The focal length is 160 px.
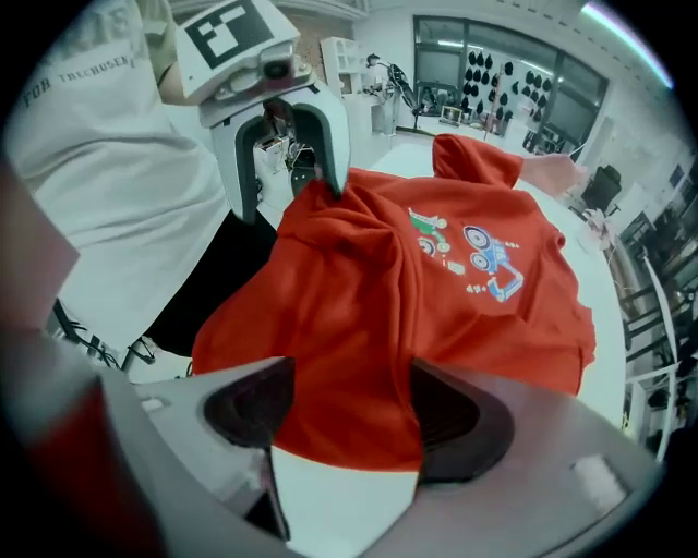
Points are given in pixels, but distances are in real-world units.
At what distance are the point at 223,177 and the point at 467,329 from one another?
0.243 m

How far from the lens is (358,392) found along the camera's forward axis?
108mm

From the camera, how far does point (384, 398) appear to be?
103mm

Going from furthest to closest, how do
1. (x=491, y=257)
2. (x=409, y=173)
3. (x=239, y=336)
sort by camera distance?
(x=409, y=173)
(x=491, y=257)
(x=239, y=336)

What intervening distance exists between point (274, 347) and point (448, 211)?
24.9 cm

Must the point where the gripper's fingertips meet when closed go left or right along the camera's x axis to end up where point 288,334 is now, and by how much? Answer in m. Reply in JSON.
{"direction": "left", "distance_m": 0.042}

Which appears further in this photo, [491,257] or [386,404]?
[491,257]

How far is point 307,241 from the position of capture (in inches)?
5.91

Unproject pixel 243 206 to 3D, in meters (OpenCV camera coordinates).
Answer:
(-0.091, -0.064, 0.124)

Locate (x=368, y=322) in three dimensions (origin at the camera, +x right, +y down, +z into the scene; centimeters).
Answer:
(1.5, 3.3, 12.6)

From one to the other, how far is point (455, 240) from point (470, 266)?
37 millimetres

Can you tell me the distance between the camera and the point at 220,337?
125 millimetres

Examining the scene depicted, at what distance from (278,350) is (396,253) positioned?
12.3cm

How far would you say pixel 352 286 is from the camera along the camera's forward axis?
137 mm

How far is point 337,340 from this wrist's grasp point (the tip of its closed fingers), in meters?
0.018

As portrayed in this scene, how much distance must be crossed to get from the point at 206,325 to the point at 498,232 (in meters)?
0.367

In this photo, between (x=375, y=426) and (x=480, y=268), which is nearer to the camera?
(x=375, y=426)

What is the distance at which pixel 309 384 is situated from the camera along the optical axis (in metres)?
0.113

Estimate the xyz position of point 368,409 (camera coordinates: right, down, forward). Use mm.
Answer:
(14, 94, 101)

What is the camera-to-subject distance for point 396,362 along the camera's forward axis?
0.103 meters

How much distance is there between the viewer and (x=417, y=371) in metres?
0.079

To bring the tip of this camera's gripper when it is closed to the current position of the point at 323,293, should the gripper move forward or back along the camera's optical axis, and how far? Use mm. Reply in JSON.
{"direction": "forward", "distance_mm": 32}

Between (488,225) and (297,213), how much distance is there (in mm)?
244

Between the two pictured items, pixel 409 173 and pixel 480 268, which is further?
pixel 409 173

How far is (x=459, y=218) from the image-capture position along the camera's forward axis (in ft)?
0.609

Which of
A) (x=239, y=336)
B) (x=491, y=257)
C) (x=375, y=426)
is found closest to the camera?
(x=375, y=426)

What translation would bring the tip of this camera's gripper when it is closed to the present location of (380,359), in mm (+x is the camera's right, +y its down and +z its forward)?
(30, 5, 7)
